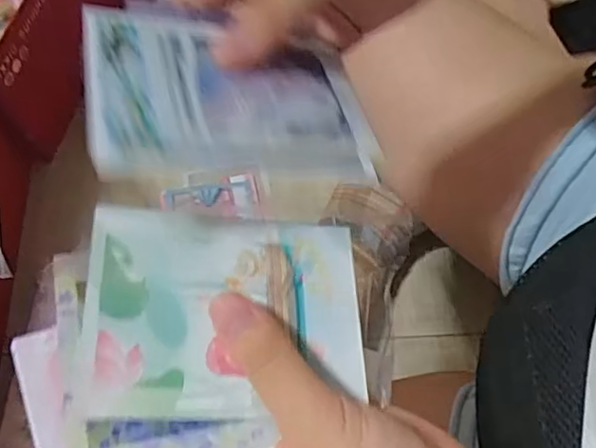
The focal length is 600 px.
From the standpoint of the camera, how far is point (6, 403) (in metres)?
0.49

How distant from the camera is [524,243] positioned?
0.45 meters

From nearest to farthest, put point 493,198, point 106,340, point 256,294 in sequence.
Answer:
point 106,340 → point 256,294 → point 493,198

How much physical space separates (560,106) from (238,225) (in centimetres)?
29.9

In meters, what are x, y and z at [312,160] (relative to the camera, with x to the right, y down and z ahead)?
(0.005, -0.023, 0.221)

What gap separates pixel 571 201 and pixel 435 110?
0.389ft

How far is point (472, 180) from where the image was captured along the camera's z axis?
46.2 cm

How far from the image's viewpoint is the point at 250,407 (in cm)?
20.9

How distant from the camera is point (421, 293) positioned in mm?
569

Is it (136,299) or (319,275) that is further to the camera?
(319,275)

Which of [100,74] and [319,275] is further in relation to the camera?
[319,275]

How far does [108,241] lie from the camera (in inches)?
8.56

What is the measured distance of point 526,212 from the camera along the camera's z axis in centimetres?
43.7

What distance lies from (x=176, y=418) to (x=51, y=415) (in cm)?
3.9

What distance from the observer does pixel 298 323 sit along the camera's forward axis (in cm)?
22.8

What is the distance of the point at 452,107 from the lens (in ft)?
1.52

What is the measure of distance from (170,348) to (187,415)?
2.3cm

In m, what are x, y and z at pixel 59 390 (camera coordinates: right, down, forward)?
(-0.076, 0.053, 0.191)

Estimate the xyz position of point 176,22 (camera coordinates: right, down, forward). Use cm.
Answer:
(-4.8, -8.0, 23.5)

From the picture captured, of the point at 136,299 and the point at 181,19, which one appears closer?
the point at 136,299

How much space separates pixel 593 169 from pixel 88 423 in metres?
0.36

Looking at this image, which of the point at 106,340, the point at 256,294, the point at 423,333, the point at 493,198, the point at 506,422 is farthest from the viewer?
the point at 423,333

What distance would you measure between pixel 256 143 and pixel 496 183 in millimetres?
294
